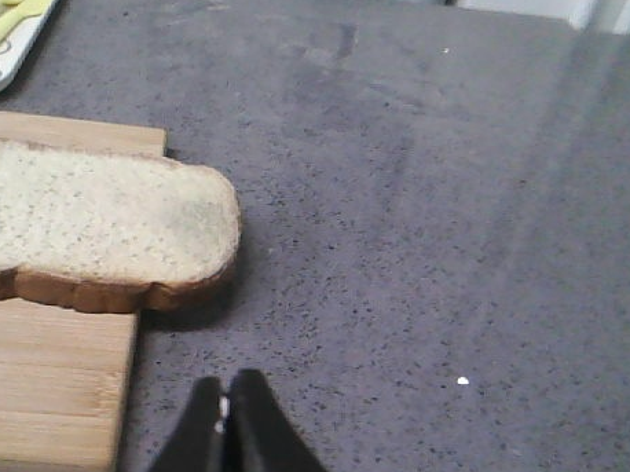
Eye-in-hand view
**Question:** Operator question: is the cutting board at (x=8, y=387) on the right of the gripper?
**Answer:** no

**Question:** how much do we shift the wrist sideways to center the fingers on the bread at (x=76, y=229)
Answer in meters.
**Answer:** That's 0.074 meters left.

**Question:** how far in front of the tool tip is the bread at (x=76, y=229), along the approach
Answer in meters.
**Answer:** Approx. 0.205 meters.

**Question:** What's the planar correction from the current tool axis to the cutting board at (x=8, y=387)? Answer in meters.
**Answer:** Move 0.088 meters left and 0.078 meters down.

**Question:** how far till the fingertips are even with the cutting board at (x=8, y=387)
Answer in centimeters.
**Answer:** 13.2 centimeters along the approach axis.

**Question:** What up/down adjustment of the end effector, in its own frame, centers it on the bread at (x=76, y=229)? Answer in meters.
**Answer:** Shift 0.037 meters down.

